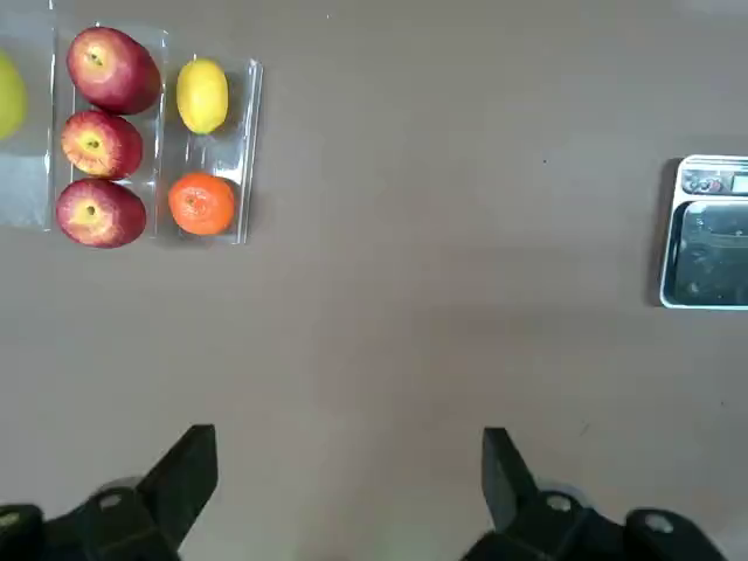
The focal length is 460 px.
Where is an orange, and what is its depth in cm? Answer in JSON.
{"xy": [201, 203], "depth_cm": 52.4}
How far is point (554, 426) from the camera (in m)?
0.672
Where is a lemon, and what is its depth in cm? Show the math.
Position in the image: (201, 95)
Opposite edges: (202, 57), (202, 133)
Apparent size = 133 − 57 = 76 px
Physical size ≈ 8.2 cm
Depth = focal length × physical size / apparent size = 460 × 8.2 / 76 = 49.6 cm
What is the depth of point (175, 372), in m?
0.652
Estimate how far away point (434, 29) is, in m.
0.575
